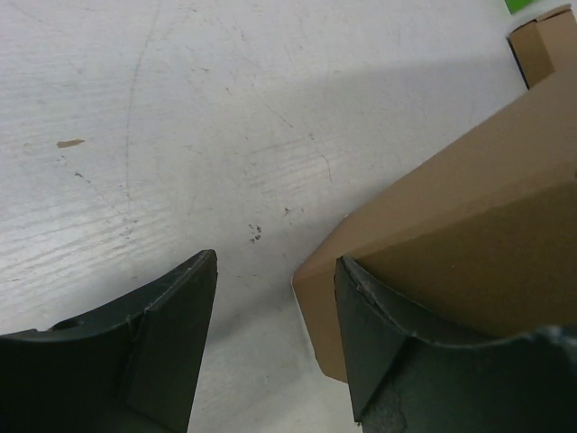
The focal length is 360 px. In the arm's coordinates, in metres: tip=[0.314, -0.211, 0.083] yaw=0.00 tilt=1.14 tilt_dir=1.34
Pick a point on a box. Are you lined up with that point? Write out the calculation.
Box: at (471, 234)
Going straight down, the gripper lands at: (227, 269)
Gap right in the image: about 0.028 m
Gap up in the image: about 0.004 m
Image right, in the arm's axes = (cos(yaw), sin(yaw)) = (cos(0.00), sin(0.00)) = (1.000, 0.000)
Image up, in the arm's axes = (-sin(yaw), cos(yaw)) = (0.000, 1.000)
Move = gap right * image right + gap up * image up = 0.028 * (1.000, 0.000) + 0.004 * (0.000, 1.000) = (0.028, 0.004) m
Goal = tip + move = (0.314, -0.211) + (0.028, 0.004) = (0.342, -0.207) m
Length of the move = sqrt(0.028^2 + 0.004^2) = 0.028 m
Lined up (within 0.02 m)? 0.028 >= 0.02, so no
